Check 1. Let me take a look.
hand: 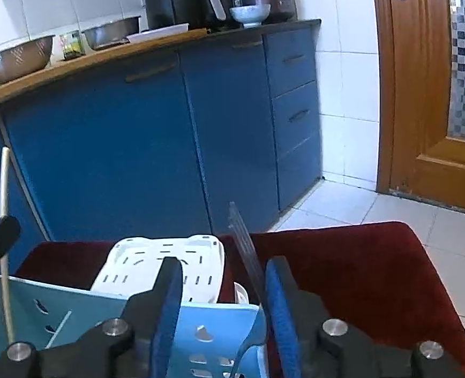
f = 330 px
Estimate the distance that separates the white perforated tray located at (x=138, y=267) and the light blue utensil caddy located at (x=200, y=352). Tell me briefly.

Estimated: 4.7 in.

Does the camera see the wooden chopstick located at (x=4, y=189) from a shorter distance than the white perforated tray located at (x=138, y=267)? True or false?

true

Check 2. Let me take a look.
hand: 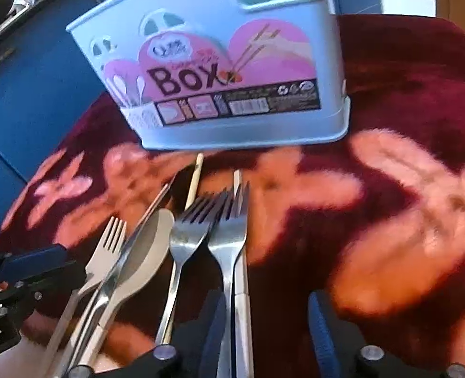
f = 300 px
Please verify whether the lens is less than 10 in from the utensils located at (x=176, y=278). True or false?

true

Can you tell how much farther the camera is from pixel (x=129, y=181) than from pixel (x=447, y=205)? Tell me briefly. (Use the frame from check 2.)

Roughly 4.2 in farther from the camera.

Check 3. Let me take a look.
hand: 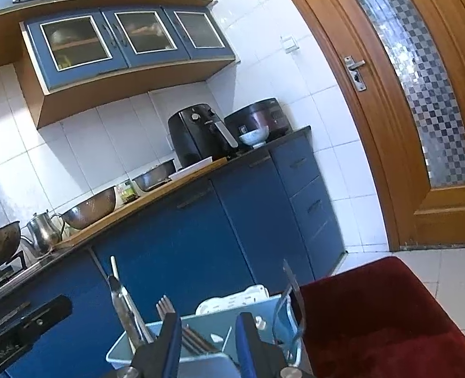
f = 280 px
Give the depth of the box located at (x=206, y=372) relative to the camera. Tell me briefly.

7.5 in, roughly.

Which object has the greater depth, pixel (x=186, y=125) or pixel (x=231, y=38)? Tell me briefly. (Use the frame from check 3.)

That's pixel (x=231, y=38).

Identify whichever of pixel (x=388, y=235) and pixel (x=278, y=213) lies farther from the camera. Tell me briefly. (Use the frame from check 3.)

That's pixel (x=388, y=235).

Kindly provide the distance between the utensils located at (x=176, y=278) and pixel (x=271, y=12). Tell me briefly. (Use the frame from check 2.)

Best guess: 6.0 in.

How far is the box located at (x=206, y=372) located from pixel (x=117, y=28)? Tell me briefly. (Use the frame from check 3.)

approx 53.6 in

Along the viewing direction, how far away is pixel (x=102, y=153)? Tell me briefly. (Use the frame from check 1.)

27.4 in, roughly.

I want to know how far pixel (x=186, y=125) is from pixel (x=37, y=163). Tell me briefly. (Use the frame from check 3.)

roughly 27.0 in

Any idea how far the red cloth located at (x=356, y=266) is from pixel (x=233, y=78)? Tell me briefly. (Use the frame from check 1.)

The distance is about 30.4 in.

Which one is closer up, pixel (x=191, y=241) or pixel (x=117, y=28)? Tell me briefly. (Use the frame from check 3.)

That would be pixel (x=191, y=241).

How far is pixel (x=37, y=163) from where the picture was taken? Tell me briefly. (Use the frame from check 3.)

About 40.1 in from the camera.

